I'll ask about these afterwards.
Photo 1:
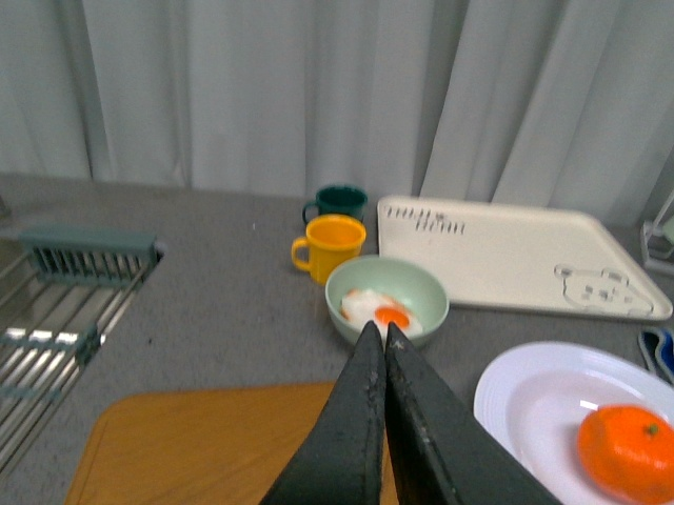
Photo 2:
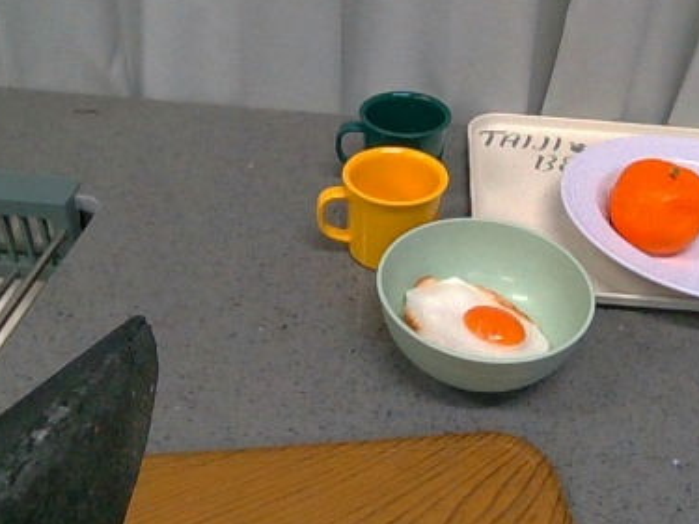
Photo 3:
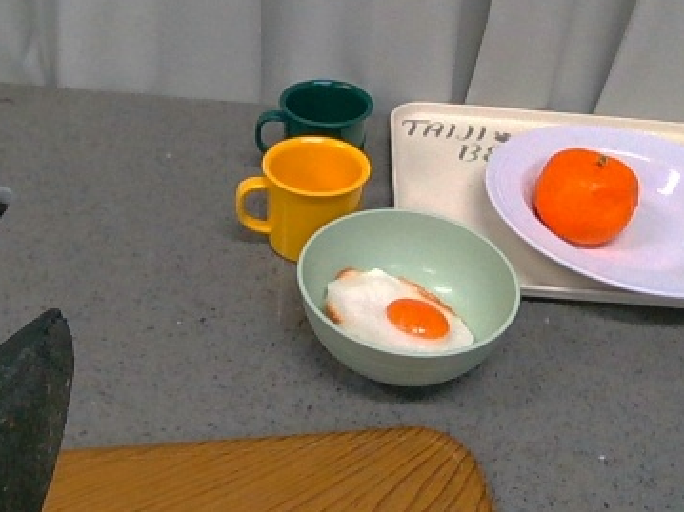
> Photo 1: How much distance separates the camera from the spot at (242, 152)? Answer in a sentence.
From the look of it, the spot at (242, 152) is 722 mm from the camera.
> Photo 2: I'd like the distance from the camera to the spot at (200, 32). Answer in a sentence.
The estimated depth of the spot at (200, 32) from the camera is 728 mm.
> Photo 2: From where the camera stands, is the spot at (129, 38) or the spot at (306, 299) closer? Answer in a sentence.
Comparing the spot at (129, 38) and the spot at (306, 299), the smaller distance from the camera belongs to the spot at (306, 299).
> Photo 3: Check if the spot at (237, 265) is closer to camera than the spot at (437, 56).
yep
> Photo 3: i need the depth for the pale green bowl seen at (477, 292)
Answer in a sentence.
The pale green bowl seen at (477, 292) has a depth from the camera of 499 mm.
